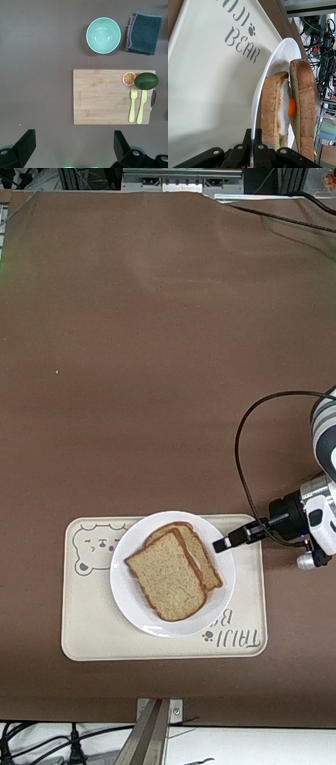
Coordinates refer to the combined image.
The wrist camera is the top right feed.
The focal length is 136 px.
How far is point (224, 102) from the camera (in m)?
0.19
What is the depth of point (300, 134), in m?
0.16
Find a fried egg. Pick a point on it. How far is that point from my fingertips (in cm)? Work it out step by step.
Where the fingertips would meet: pixel (253, 136), depth ≈ 16.4 cm
Fried egg: pixel (292, 107), depth ≈ 18.0 cm
Forward = object depth − fingertip depth = 18.0 − 16.4 = 1.6 cm
Right of the fingertips ≈ 5.0 cm
Down from the fingertips ≈ -3.3 cm
Straight-line distance = √(forward² + right² + down²) = √(1.6² + 5.0² + (-3.3)²) = 6.2 cm
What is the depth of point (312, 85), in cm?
15.6
